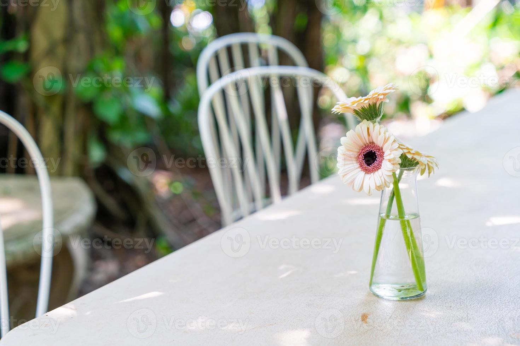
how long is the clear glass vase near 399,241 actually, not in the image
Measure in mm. about 172 millimetres
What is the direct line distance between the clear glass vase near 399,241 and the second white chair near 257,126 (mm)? about 901 millimetres
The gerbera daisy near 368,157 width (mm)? about 85 millimetres
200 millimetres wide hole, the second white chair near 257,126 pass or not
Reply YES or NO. NO
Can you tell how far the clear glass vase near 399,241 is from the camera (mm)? about 996 millimetres
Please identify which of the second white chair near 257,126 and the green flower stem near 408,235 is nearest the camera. the green flower stem
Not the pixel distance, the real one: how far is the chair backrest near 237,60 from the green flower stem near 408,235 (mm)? about 1197 millimetres
